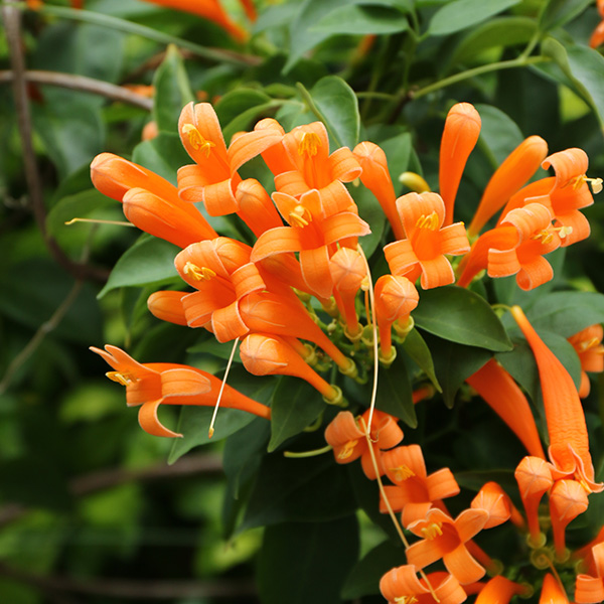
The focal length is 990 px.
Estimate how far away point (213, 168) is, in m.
0.29
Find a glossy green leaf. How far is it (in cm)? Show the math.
Position in the image: (299, 490)
Opposite edges: (249, 500), (348, 482)
Size in the image = √((348 − 249)² + (500 − 482)²) = 101 px
True size ≈ 3.5 cm
Distance from the camera = focal length × true size / size in the image = 990 × 3.5 / 101 = 34.3 cm
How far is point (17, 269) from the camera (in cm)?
53.4
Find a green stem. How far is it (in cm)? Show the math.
Position in the image: (149, 34)
Opposite edges: (42, 6), (258, 62)
Size in the image = √((258 − 42)² + (62 − 6)²) = 223 px
True size ≈ 10.1 cm
Distance from the camera = focal length × true size / size in the image = 990 × 10.1 / 223 = 44.8 cm
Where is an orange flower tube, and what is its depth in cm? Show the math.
Position in the image: (562, 413)
Opposite edges: (517, 306), (588, 489)
Size in the image = √((588 − 517)² + (489 − 306)²) = 196 px
True size ≈ 5.8 cm
Distance from the camera = focal length × true size / size in the image = 990 × 5.8 / 196 = 29.3 cm
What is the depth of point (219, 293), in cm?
28.4
